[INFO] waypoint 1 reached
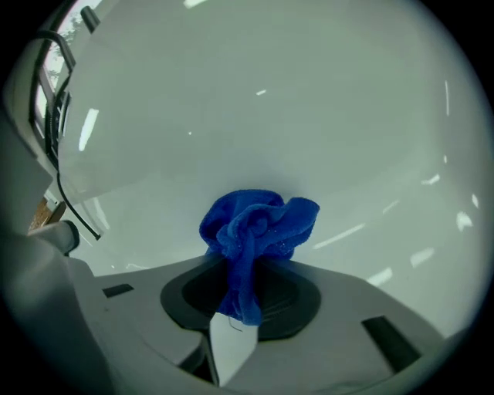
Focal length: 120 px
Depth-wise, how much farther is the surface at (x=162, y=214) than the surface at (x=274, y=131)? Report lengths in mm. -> 50
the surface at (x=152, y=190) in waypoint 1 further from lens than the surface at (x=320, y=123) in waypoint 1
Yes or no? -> Yes.
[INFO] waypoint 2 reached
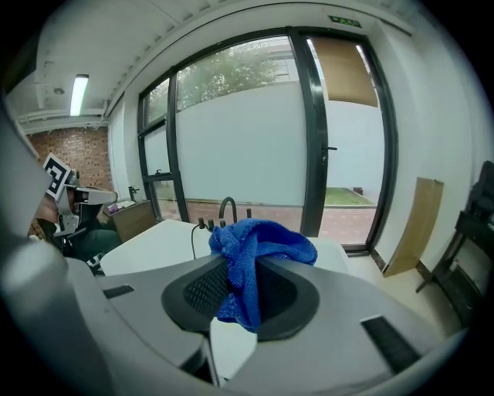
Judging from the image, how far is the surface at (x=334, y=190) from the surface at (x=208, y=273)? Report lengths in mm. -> 1171
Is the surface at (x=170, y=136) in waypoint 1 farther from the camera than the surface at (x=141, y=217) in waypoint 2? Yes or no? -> No.
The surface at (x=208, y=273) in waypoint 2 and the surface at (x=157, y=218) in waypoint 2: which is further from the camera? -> surface at (x=157, y=218) in waypoint 2
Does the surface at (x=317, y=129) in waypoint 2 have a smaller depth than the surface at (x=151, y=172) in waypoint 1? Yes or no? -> No.
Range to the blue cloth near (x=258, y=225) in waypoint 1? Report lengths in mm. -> 92
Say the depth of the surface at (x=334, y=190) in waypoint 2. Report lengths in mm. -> 897
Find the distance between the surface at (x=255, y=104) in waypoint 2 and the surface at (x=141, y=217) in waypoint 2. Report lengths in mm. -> 1561
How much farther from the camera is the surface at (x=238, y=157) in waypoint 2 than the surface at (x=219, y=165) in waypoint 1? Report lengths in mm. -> 976
